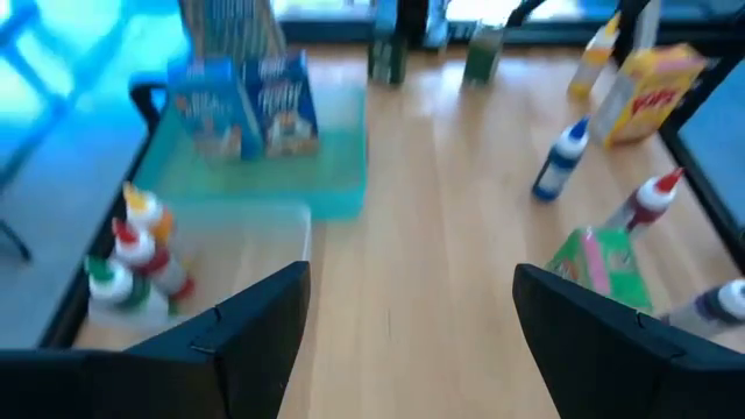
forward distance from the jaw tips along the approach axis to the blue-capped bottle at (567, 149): 31 centimetres
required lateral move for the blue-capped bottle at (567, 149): Right
